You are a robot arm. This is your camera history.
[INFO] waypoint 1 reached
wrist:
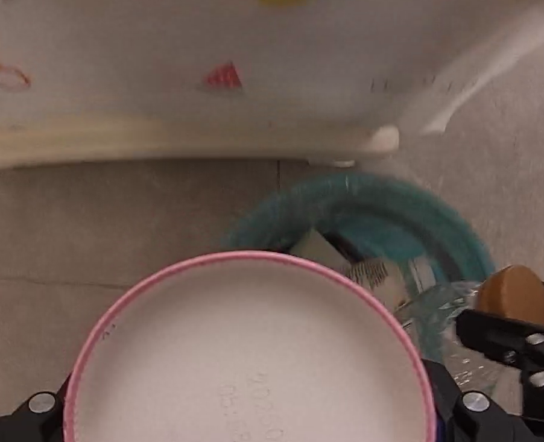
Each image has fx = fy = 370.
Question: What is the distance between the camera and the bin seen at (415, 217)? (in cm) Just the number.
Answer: 27.8

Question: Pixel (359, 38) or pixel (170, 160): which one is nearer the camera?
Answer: pixel (359, 38)

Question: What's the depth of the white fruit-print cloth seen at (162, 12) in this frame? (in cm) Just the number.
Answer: 17.3

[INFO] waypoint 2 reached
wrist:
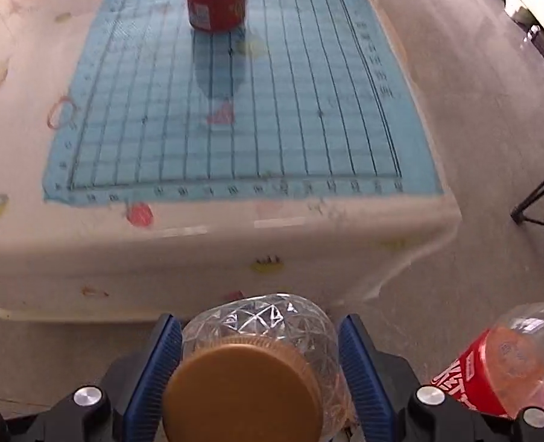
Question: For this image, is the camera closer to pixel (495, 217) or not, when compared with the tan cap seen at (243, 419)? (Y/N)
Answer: N

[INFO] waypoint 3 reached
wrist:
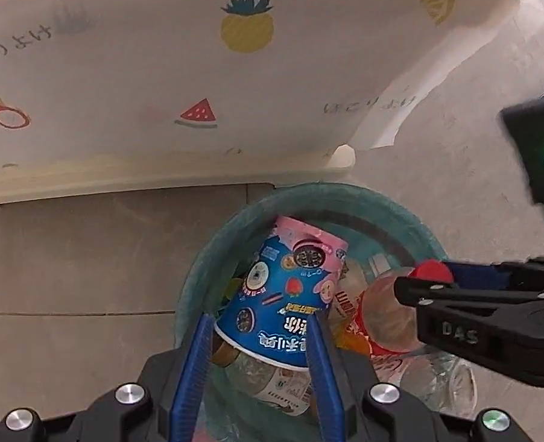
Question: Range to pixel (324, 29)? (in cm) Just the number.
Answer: 20.9

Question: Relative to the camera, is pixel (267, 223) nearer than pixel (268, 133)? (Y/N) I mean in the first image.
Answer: Y

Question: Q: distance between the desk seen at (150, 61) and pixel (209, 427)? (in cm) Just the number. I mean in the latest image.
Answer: 26.7

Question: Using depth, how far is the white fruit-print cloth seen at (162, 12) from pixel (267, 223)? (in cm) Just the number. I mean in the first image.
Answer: 15.3

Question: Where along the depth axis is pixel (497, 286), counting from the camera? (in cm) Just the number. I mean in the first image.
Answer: 13.6

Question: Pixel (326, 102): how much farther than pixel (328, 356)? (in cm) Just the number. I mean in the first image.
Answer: 21.8

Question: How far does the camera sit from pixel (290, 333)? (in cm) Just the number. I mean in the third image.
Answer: 27.7

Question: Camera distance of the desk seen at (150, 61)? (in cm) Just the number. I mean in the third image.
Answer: 22.2

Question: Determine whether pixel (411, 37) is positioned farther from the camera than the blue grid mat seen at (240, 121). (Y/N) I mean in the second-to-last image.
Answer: Y

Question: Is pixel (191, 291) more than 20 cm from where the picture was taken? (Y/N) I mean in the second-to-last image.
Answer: Y

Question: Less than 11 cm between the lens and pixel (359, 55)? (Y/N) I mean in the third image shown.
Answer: N

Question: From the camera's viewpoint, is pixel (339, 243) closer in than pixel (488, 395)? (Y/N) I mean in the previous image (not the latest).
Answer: N

